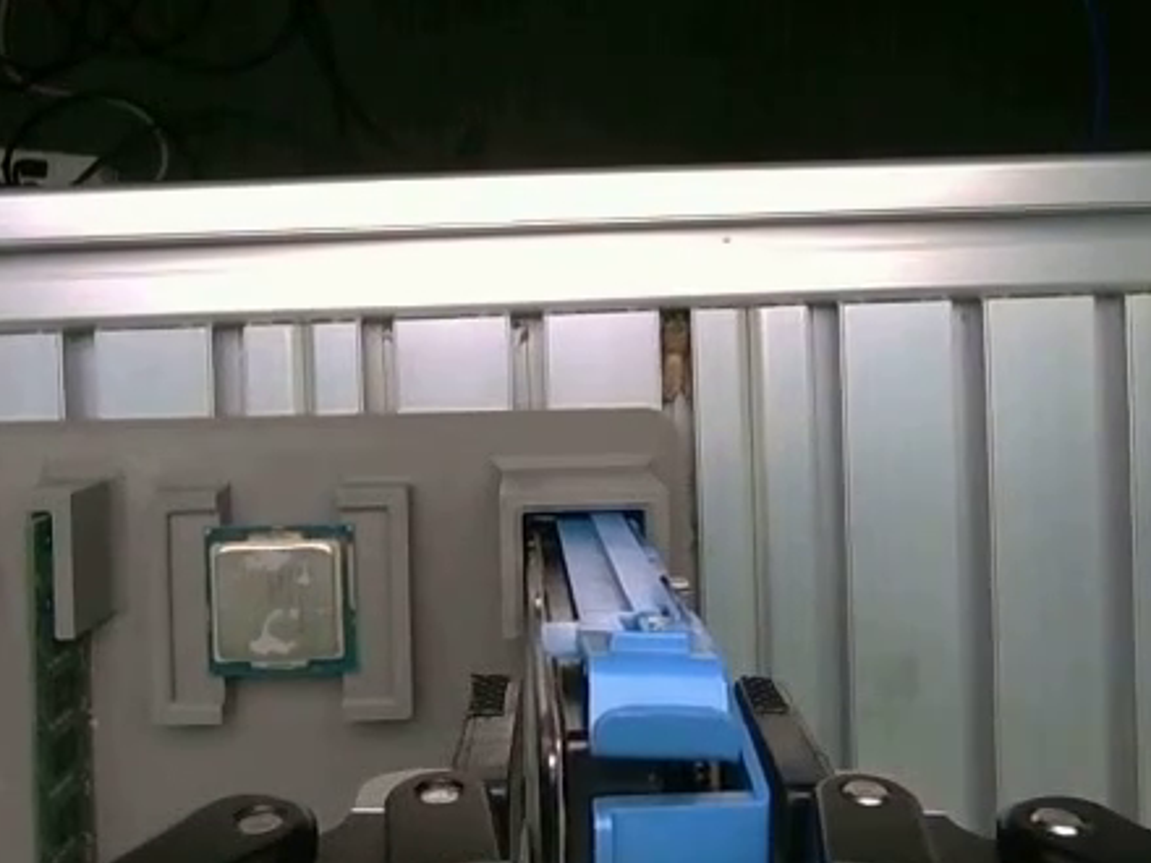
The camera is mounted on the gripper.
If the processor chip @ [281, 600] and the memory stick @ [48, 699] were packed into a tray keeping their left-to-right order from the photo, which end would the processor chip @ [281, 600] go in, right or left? right
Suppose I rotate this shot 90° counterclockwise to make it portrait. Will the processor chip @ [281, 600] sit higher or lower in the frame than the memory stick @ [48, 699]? higher
